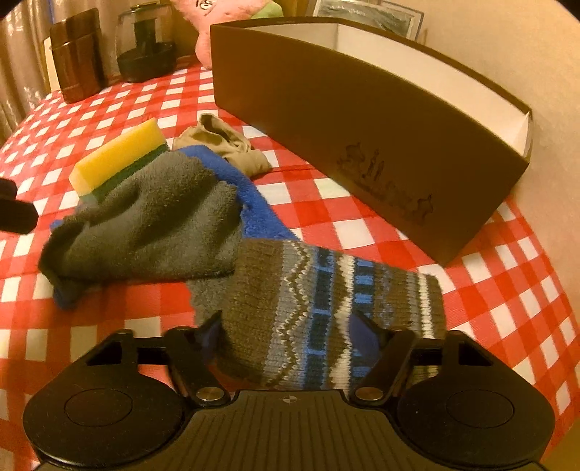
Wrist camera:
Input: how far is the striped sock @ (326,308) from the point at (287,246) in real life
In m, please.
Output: About 0.043 m, straight-line.
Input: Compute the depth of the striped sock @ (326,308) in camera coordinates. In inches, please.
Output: 5.9 in, roughly.
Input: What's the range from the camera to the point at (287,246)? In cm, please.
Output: It's 16.1 cm away.
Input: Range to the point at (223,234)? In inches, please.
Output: Approximately 6.9 in.
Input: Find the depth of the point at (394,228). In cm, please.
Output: 21.6 cm.
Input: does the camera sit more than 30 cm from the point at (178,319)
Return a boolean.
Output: False
